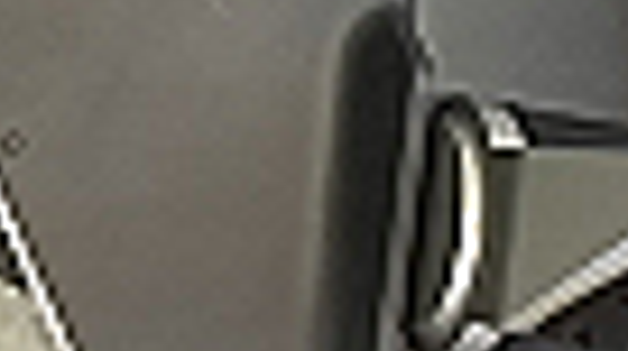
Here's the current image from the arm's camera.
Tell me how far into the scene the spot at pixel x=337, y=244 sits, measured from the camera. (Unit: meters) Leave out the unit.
0.416
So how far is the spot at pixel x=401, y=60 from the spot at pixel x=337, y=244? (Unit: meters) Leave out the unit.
0.101
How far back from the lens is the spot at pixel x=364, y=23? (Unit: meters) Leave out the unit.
0.436
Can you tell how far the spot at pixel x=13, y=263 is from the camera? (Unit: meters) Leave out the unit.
0.430
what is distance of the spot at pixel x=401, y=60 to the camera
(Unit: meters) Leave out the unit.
0.431
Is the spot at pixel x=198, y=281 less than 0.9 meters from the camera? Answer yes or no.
yes
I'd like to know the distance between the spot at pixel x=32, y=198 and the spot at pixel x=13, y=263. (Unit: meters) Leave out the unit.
0.052
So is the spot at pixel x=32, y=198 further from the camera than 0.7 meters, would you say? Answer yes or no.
no
